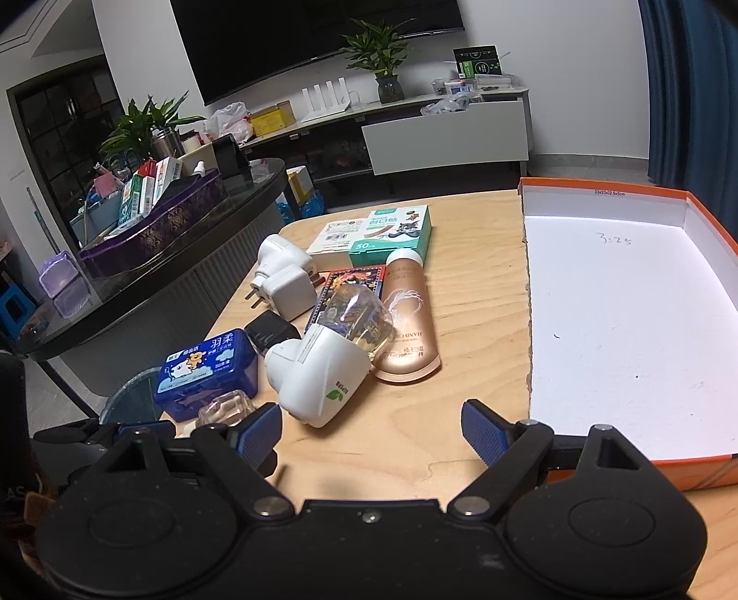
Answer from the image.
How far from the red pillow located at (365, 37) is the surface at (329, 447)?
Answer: Not in the image
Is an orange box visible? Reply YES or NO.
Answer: YES
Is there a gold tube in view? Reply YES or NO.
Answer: YES
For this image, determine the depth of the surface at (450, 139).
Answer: Approximately 1109mm
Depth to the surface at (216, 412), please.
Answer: Approximately 220mm
